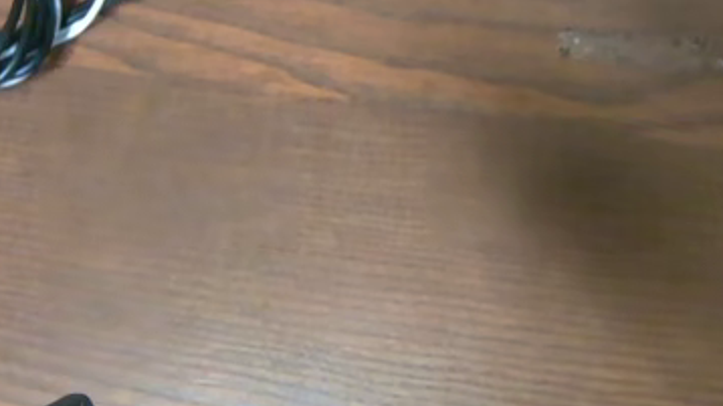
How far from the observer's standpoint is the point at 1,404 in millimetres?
304

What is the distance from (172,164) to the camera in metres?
0.322

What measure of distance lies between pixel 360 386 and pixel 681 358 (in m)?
0.141

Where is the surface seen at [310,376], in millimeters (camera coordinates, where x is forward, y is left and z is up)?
(290, 22, -77)

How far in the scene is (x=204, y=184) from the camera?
31.7 centimetres

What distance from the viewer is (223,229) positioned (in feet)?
1.021

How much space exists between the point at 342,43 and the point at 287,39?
0.089 feet

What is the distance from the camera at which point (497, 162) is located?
30.3cm

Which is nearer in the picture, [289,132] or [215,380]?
[215,380]

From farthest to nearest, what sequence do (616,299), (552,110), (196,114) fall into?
(196,114) > (552,110) > (616,299)

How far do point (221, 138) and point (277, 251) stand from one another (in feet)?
0.205

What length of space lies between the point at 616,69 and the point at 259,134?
17.5 cm

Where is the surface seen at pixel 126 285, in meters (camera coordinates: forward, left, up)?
(0.310, 0.107, -0.038)

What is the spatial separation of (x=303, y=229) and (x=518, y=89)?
0.398 ft

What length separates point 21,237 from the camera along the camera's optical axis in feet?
1.057

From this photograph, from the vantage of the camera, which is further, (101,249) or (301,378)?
(101,249)

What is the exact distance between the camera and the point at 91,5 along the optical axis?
1.104 feet

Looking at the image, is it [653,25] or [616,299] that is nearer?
[616,299]

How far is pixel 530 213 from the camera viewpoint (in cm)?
29.6

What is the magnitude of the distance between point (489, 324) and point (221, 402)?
0.123 m

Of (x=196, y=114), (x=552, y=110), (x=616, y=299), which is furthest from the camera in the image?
(x=196, y=114)

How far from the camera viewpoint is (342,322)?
0.294 m

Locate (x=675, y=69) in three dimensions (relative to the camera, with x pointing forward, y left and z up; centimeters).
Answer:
(30.4, -15.2, 6.4)
